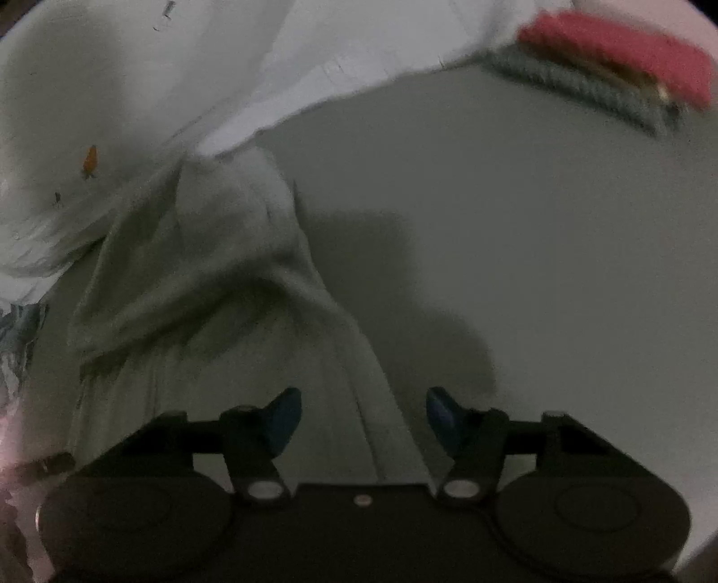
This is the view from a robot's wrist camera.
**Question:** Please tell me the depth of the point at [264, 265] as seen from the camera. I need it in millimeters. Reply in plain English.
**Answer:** 214 millimetres, roughly.

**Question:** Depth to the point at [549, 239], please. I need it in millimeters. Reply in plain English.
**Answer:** 233 millimetres or so.

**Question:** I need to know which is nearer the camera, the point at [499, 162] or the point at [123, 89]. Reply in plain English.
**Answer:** The point at [499, 162] is in front.

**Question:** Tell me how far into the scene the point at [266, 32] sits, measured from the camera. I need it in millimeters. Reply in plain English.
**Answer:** Somewhere near 355 millimetres.

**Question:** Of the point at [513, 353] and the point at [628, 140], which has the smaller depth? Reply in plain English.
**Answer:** That would be the point at [513, 353].

